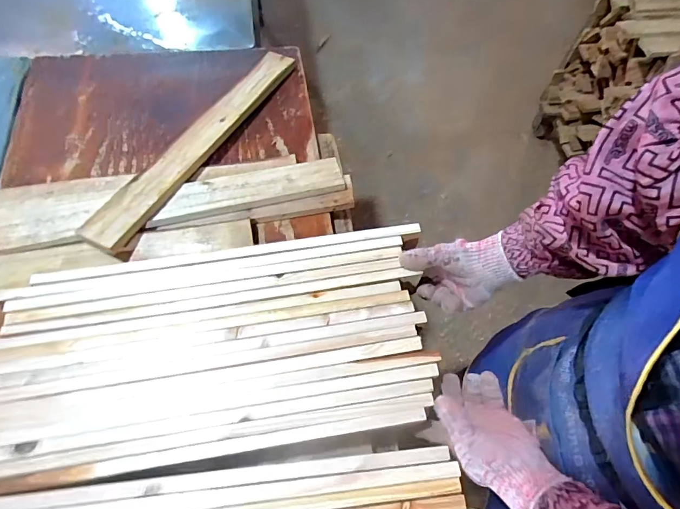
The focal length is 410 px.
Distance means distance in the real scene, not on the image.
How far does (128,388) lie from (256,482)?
0.176m

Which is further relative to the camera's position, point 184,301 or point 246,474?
point 184,301

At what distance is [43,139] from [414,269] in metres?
0.650

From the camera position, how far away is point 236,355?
47.7 centimetres

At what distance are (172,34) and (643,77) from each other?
1.175 metres

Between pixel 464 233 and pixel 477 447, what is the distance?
3.857 feet

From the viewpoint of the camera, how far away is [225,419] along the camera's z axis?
44.6 cm

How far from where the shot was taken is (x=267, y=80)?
0.749m

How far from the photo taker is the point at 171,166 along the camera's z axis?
632mm

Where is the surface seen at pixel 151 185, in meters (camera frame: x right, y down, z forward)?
(-0.277, -0.102, 0.611)

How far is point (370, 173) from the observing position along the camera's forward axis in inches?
69.66

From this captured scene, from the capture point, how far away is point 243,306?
505 mm

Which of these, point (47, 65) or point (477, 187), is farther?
point (477, 187)

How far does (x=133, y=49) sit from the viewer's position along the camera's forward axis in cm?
81.5

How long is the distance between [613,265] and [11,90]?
970 millimetres

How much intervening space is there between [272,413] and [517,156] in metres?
1.485

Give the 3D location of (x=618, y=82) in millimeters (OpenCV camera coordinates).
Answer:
(763, -471, 1089)

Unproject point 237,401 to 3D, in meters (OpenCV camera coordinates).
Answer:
(-0.115, 0.165, 0.455)

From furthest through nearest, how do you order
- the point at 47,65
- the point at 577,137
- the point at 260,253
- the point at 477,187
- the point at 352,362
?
the point at 477,187, the point at 577,137, the point at 47,65, the point at 260,253, the point at 352,362

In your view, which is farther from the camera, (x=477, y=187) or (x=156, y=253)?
(x=477, y=187)

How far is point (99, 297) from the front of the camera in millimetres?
505

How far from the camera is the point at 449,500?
414 millimetres

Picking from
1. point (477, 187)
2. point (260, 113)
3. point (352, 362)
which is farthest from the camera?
point (477, 187)
